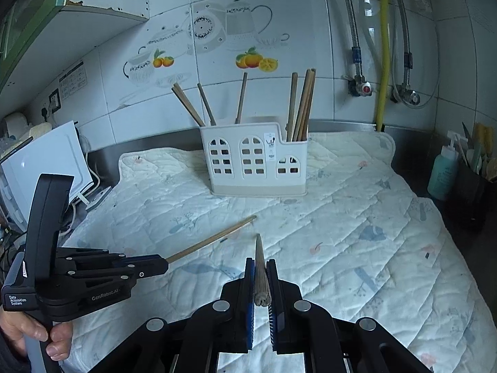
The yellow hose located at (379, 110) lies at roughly forty-two centimetres from the camera.
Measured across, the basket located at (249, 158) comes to nineteen centimetres.
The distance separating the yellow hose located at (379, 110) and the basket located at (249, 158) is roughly thirty-six centimetres.
